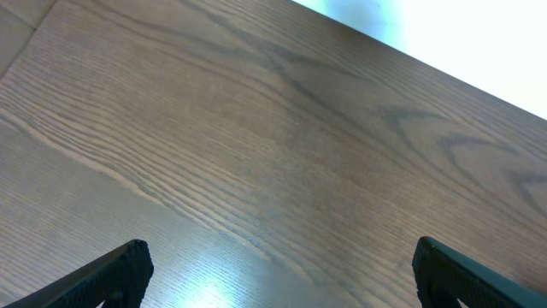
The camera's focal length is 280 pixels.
* **Distance (pixel (502, 253), pixel (523, 210)) (millimeters):** 69
* **Distance (pixel (157, 152), pixel (311, 32)) (millimeters):** 288
* **Distance (pixel (218, 281), pixel (263, 22)) (millimeters):** 378
* **viewer distance to pixel (218, 281) (millimeters):** 361
* **pixel (518, 267) camera depth (millimeters):** 375
